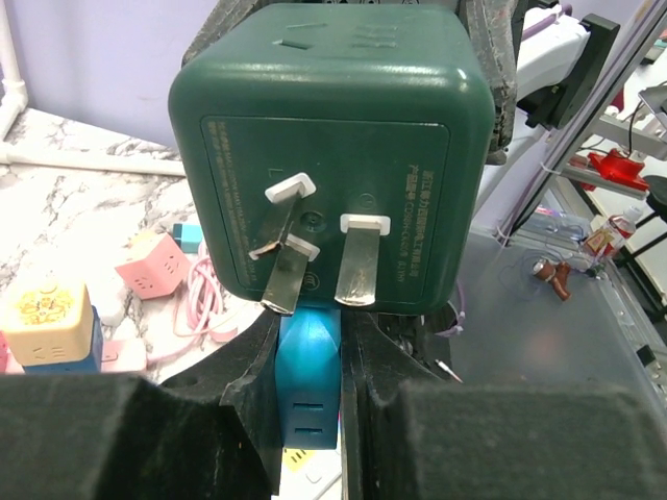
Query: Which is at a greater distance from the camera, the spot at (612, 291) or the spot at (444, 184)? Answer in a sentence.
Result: The spot at (612, 291) is further away.
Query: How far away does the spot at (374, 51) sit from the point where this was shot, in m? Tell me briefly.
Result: 0.067 metres or so.
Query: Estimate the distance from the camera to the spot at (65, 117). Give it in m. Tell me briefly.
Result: 0.814 metres or so.
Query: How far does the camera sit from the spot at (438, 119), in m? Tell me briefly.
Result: 0.063 metres, roughly.
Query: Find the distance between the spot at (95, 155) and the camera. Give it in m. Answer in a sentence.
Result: Its depth is about 0.701 metres.
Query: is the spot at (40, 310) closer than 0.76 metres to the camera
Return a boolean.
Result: True
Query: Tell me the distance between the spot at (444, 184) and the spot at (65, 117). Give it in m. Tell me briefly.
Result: Just about 0.971 metres.
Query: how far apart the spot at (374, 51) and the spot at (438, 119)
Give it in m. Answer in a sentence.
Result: I get 0.016 metres.
